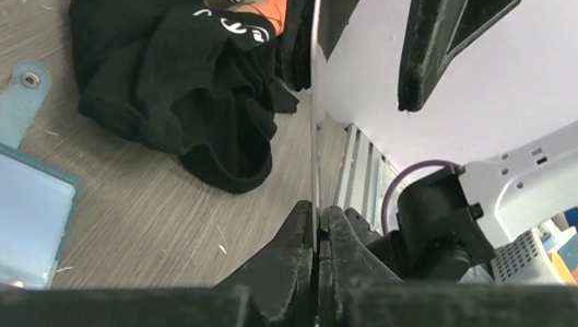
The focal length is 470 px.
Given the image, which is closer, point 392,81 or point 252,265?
point 252,265

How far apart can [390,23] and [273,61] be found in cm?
21.4

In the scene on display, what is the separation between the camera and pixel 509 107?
660 mm

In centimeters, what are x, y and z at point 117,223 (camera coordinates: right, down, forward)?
(-11.1, 3.9, 31.6)

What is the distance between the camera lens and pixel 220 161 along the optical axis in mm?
393

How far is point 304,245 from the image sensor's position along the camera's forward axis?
10.3 cm

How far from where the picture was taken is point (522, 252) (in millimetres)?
716

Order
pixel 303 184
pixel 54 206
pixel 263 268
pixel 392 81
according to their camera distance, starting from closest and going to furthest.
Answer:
1. pixel 263 268
2. pixel 54 206
3. pixel 303 184
4. pixel 392 81

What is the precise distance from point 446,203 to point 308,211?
0.288 meters

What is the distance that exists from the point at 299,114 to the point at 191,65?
254mm

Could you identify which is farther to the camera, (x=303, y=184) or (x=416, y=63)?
(x=303, y=184)

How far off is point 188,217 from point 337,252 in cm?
28.2

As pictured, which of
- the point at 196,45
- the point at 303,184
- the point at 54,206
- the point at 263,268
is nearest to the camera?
the point at 263,268

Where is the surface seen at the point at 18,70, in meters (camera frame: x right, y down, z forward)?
(-0.158, -0.054, 0.286)

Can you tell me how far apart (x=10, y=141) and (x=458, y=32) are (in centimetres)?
26.7

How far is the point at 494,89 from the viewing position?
650 millimetres

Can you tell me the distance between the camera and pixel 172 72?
362mm

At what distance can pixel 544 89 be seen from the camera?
2.070 feet

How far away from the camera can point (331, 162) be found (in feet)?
1.990

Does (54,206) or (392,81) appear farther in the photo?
(392,81)

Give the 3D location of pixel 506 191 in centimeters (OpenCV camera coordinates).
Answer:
(17.7, 2.3, 37.2)

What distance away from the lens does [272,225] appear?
43.6 centimetres

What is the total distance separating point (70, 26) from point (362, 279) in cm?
37.8
